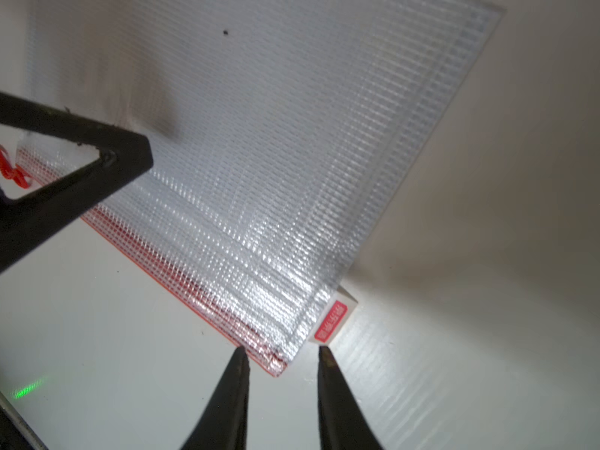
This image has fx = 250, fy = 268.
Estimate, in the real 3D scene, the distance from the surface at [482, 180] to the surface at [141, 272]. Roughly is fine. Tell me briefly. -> Around 0.18 m.
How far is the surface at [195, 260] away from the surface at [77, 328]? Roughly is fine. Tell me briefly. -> It comes to 0.14 m.
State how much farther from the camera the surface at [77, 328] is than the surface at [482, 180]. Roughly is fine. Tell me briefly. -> Just about 0.08 m.
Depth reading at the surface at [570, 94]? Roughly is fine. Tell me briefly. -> About 0.09 m from the camera.
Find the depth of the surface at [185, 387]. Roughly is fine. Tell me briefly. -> Roughly 0.16 m.
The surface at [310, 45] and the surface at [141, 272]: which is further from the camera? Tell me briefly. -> My answer is the surface at [141, 272].
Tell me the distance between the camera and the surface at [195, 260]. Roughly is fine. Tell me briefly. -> It's 0.14 m away.
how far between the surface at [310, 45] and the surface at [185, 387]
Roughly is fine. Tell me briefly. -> About 0.19 m.
